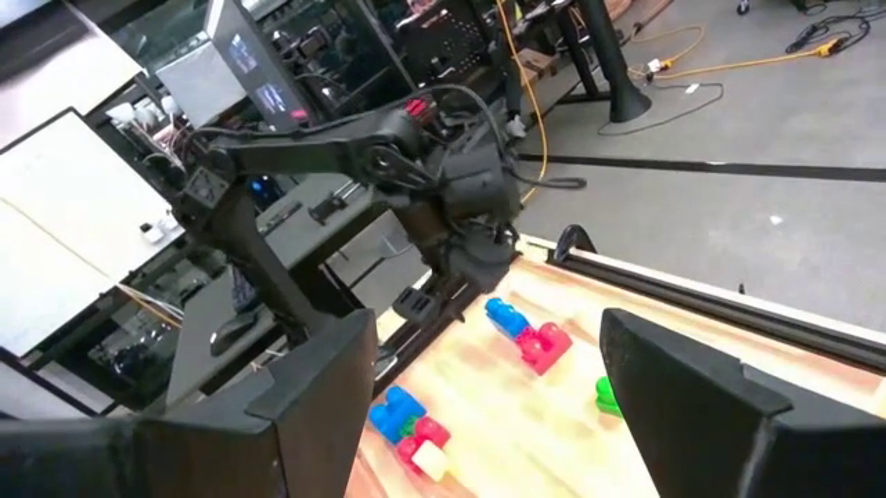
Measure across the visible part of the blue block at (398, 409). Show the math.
Real span ≈ 6.3 cm
Opposite edges: (378, 430), (411, 397)
Span in the image = √((411 − 378)² + (430 − 397)²) = 47 px
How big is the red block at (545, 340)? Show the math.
Real span ≈ 6.3 cm
Opposite edges: (525, 361), (559, 327)
Span in the image = √((559 − 525)² + (361 − 327)²) = 48 px
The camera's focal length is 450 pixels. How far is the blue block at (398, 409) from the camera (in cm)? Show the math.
Distance = focal length × real span / span in the image = 450 × 6.3 / 47 = 60.3 cm
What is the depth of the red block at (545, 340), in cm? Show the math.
Distance = focal length × real span / span in the image = 450 × 6.3 / 48 = 59.1 cm
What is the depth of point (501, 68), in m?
2.480
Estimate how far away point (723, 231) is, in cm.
181.7
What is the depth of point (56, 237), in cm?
247.6
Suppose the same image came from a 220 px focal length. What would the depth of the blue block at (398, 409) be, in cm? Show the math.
Distance = focal length × real span / span in the image = 220 × 6.3 / 47 = 29.5 cm
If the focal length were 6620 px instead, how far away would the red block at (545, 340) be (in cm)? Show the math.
Distance = focal length × real span / span in the image = 6620 × 6.3 / 48 = 868.9 cm
